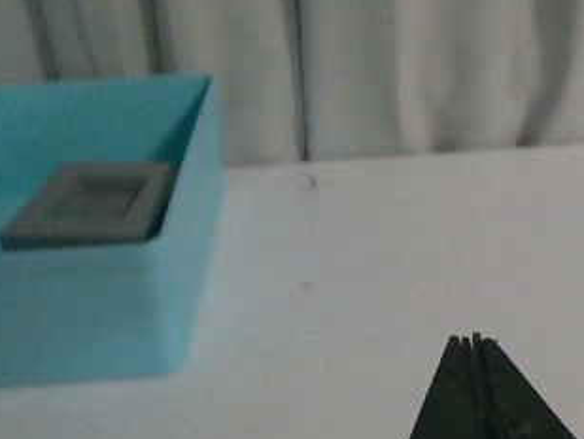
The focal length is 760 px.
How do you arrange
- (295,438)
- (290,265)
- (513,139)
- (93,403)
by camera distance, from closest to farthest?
(295,438)
(93,403)
(290,265)
(513,139)

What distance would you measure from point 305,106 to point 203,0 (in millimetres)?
129

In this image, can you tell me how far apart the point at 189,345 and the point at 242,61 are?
250mm

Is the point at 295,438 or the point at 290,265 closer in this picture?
the point at 295,438

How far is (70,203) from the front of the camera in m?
0.503

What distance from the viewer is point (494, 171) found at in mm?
649

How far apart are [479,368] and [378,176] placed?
0.572 meters

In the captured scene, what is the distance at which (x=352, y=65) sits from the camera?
0.629 m

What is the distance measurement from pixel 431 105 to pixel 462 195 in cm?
9.4

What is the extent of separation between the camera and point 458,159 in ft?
2.198

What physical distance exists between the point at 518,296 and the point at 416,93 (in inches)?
8.64

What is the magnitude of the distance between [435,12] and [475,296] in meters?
0.245

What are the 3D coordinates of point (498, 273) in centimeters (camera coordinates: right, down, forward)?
(14.9, 3.9, 53.3)

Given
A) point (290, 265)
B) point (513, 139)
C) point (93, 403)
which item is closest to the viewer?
point (93, 403)

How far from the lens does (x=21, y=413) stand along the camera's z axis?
18.42 inches

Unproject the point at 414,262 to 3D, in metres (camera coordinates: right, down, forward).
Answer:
(0.091, 0.031, 0.552)

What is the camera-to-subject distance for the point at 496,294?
51.6 centimetres

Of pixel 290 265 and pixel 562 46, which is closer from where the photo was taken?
pixel 290 265

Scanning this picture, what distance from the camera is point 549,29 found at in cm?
61.9

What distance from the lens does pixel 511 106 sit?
0.664 metres

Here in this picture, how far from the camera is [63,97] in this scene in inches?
24.38

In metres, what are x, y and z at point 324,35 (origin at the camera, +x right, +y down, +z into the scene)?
(0.027, -0.151, 0.613)

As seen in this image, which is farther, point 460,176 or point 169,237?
point 460,176
